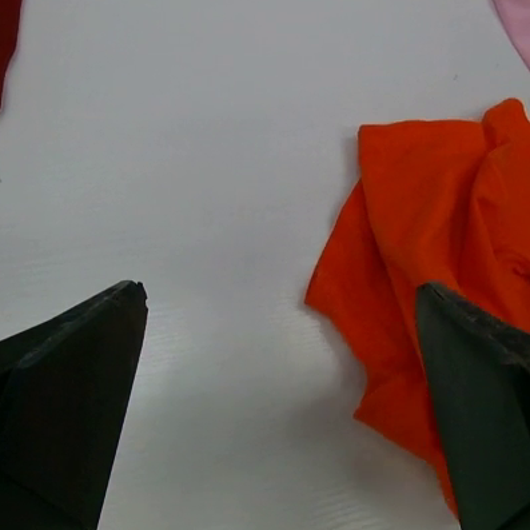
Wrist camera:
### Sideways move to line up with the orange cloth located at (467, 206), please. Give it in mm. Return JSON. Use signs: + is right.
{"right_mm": 126}

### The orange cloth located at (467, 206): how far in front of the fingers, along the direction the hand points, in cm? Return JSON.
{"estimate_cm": 16.9}

